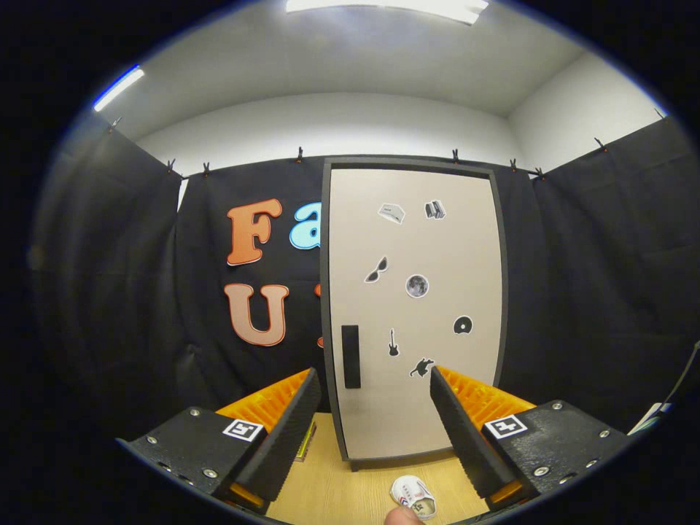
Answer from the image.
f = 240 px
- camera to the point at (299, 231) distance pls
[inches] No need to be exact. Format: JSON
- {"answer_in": 35}
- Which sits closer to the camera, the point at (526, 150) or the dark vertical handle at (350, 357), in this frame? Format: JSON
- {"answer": "dark vertical handle at (350, 357)"}
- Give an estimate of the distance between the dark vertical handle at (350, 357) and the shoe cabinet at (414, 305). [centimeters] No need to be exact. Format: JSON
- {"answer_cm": 15}
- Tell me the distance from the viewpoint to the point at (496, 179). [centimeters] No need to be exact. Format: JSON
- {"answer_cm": 102}
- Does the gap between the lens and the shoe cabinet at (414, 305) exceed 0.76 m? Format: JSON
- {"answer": false}
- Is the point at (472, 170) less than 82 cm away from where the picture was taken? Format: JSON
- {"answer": true}
